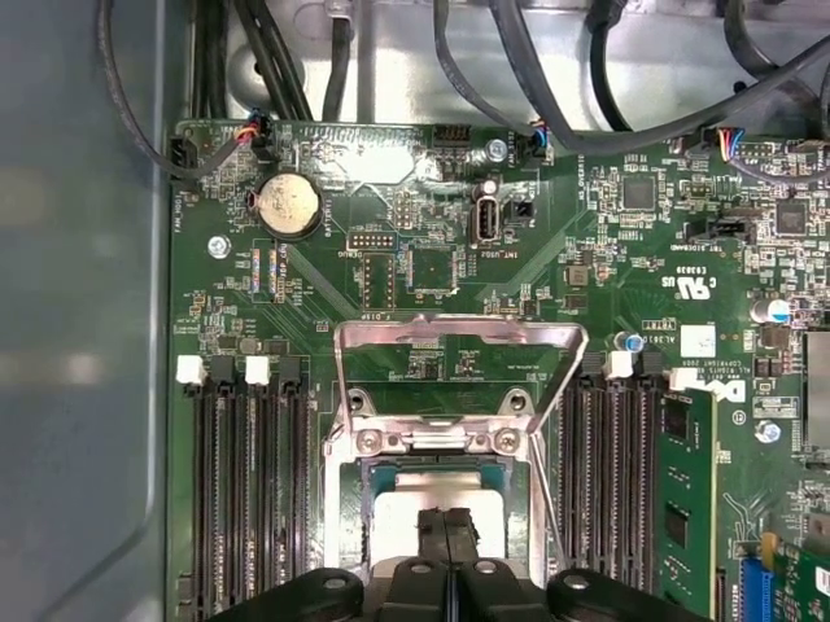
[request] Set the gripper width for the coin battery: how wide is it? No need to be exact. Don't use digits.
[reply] Two centimetres
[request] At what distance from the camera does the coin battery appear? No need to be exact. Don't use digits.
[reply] Seventeen centimetres
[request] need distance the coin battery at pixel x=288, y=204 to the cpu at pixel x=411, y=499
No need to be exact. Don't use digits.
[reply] Eleven centimetres
